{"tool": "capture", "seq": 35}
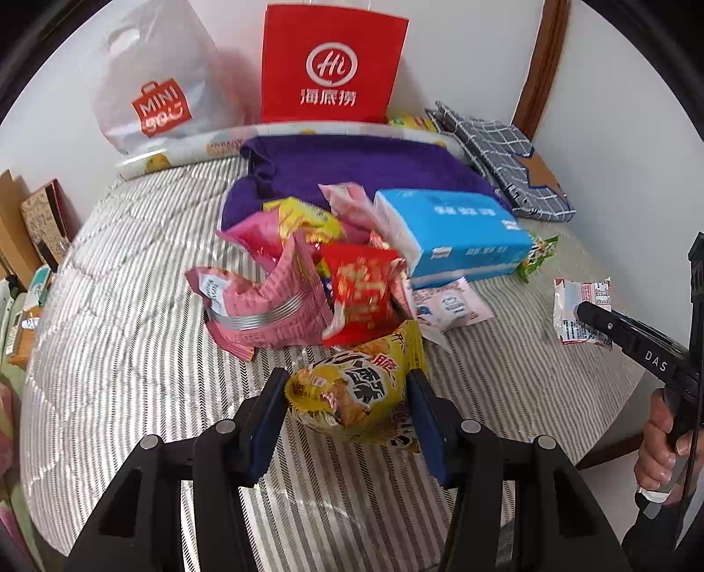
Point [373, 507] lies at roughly 13.1 centimeters from the camera.
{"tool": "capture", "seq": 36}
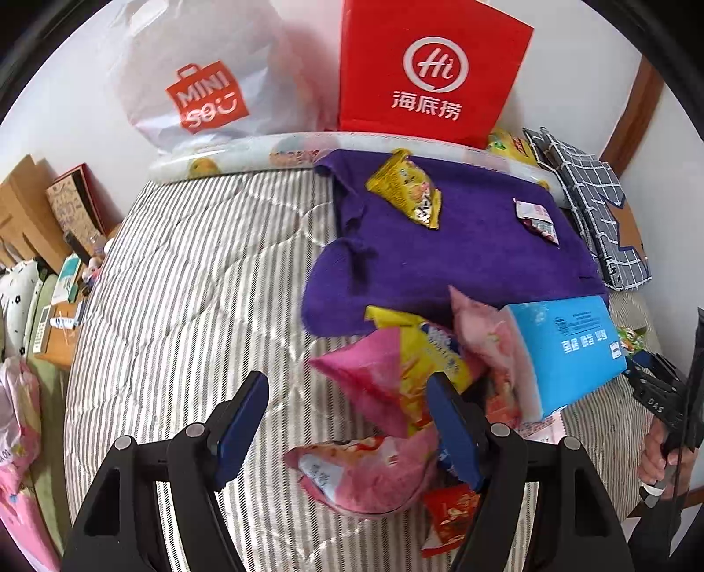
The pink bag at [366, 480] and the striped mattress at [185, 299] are 20.7 centimeters apart.
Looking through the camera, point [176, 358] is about 18.7 centimeters away.
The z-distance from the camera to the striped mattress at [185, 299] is 21.4 centimeters.
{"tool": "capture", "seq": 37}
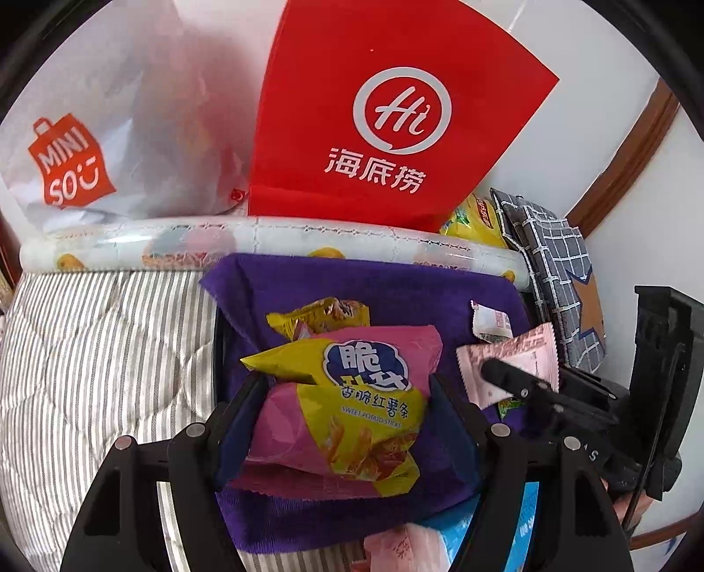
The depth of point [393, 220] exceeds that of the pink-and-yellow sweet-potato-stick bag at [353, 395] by 18.4 centimeters.
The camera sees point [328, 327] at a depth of 16.6 centimeters.
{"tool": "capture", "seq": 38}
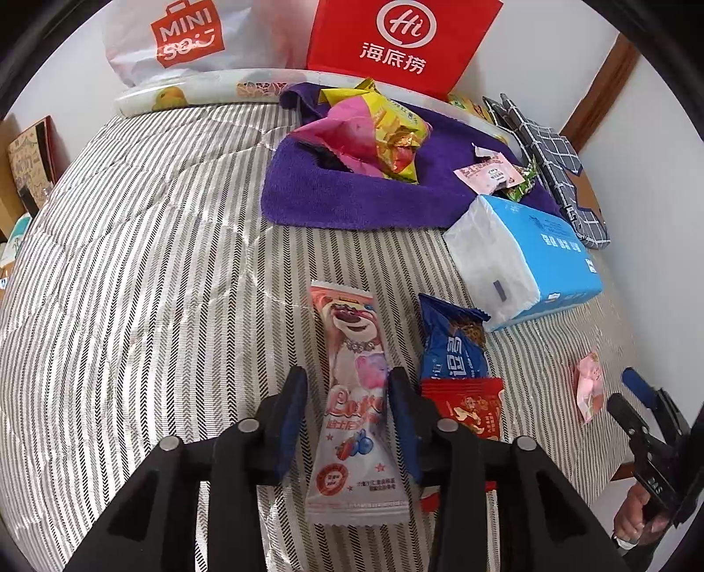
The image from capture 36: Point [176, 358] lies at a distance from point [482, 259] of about 30.7 centimeters.
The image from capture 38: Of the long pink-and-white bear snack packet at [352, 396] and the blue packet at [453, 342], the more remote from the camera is the blue packet.
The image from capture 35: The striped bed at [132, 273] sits 20.7 centimeters from the camera.
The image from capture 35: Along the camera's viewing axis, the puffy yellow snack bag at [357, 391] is 8.8 centimeters out.
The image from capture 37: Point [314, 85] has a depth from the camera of 14.9 centimeters.
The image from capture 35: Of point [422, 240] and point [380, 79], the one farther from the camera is point [380, 79].
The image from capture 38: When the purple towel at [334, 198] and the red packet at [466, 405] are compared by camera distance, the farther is the purple towel.
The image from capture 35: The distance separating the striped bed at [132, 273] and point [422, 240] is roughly 27.3 centimeters.
